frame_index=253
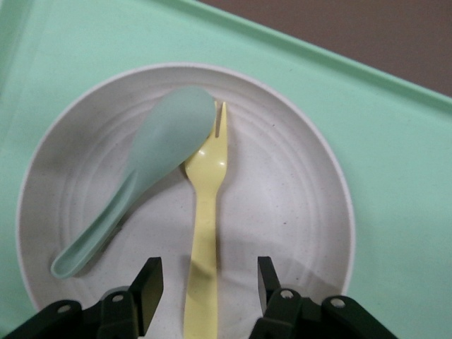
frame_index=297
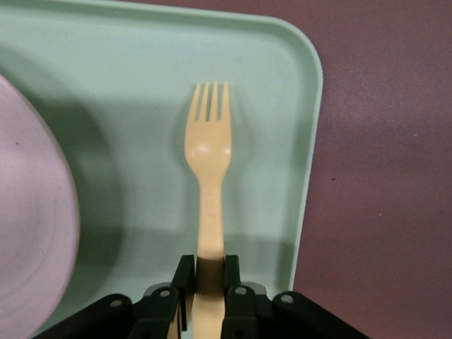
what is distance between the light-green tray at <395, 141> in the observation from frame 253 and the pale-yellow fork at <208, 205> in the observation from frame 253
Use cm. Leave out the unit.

12.5

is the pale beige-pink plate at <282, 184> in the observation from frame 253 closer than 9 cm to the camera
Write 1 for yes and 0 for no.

0

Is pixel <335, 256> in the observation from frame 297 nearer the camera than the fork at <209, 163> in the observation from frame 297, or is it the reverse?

fork at <209, 163> in the observation from frame 297

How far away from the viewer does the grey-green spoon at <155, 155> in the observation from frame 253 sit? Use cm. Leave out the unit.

16.2

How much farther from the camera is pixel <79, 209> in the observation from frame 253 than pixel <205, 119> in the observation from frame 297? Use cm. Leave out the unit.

2.9

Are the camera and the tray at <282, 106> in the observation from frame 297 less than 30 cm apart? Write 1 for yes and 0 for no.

1

